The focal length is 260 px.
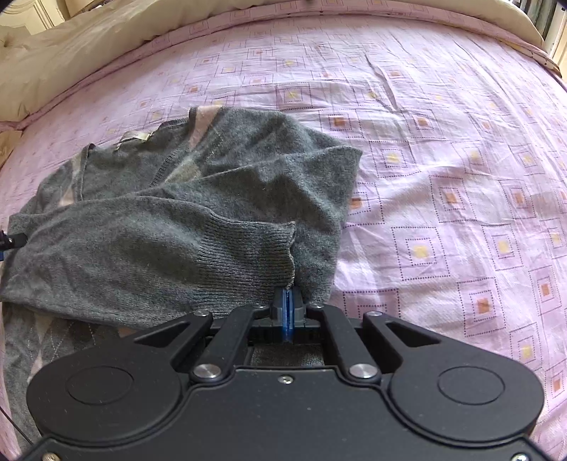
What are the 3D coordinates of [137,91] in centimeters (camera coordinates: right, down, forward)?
(-23.2, -21.9, 31.9)

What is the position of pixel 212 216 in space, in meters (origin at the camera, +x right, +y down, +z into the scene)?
(-0.050, -0.011, 0.173)

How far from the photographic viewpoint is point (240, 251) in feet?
0.527

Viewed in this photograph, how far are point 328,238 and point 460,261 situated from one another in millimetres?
98

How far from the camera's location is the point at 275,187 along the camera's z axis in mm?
183

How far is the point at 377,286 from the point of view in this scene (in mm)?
162

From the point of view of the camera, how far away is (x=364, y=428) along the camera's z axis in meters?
0.039

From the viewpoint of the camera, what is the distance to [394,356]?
0.063 m

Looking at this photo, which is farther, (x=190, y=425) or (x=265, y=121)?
(x=265, y=121)

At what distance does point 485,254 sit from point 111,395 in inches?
8.67

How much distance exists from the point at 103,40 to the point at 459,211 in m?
0.657

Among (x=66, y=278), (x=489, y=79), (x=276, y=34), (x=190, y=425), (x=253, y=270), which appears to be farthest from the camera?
(x=276, y=34)

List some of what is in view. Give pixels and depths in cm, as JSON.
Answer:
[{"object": "ribbed cuff", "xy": [255, 254], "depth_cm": 15.7}]

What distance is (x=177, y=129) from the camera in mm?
241

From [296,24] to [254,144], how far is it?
0.306 meters

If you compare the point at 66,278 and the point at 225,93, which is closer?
the point at 66,278

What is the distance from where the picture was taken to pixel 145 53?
382 mm

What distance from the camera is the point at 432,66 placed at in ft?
0.833
